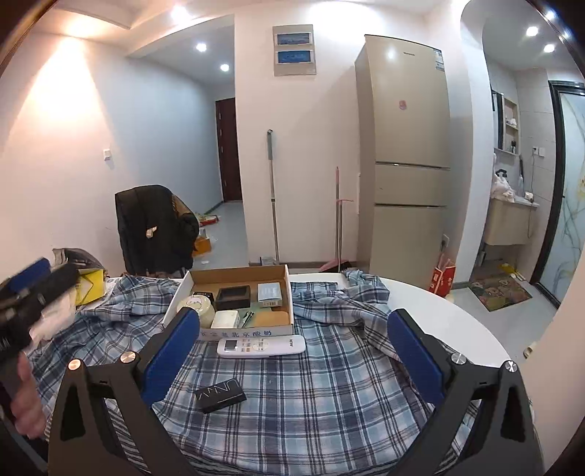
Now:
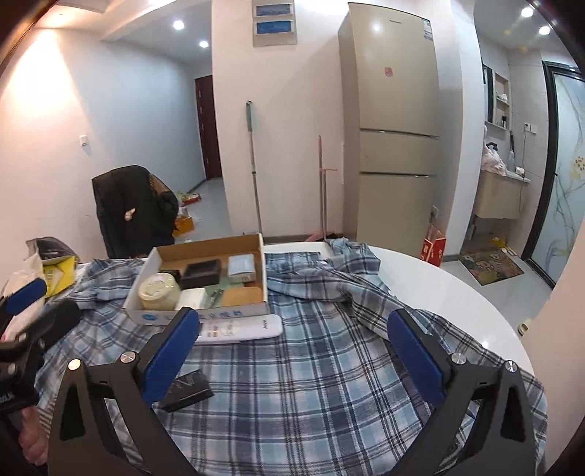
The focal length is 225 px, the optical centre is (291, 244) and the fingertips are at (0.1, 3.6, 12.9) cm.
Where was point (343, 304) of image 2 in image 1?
[357, 328]
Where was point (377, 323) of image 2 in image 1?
[384, 344]
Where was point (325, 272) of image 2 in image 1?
[342, 300]
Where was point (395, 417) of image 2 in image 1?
[396, 420]
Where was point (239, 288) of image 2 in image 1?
[268, 312]
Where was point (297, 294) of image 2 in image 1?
[317, 319]
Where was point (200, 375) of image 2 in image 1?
[235, 383]
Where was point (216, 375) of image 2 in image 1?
[248, 383]
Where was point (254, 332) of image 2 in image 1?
[281, 349]
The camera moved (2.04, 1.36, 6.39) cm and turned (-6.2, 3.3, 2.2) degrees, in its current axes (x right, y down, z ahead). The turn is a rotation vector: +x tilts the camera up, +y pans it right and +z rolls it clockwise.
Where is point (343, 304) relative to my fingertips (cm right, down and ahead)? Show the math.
Match in image 1: (357, 328)
Lens distortion: small
Corrected for the turn = (357, 328) rotated by (6.2, -3.3, -2.2) degrees = (344, 298)
Shift in y = 298 − 304 = -6 px, too small to triangulate
Depth by eye ≈ 32.9 cm
Right of the camera ≈ 7.9 cm
Down from the camera ≈ 9.1 cm
From the fingertips = (right, down, depth) − fingertips = (7.9, 9.1, 32.9) − (0.1, 3.6, 12.9) = (7.8, 5.5, 20.0) cm
Would the fingertips close on that exact spot? no
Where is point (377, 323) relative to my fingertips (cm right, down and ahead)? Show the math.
Match in image 1: (384, 344)
Lens distortion: too large to triangulate
Depth by eye ≈ 26.7 cm
Right of the camera ≈ 11.2 cm
Down from the camera ≈ 10.4 cm
From the fingertips = (right, down, depth) − fingertips = (11.2, 10.4, 26.7) − (0.1, 3.6, 12.9) = (11.1, 6.8, 13.8) cm
Would the fingertips close on that exact spot? no
